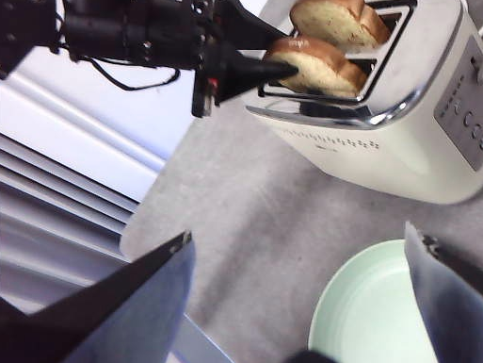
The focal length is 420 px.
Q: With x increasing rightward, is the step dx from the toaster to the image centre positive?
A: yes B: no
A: B
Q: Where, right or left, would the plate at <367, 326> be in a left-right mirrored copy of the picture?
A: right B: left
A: B
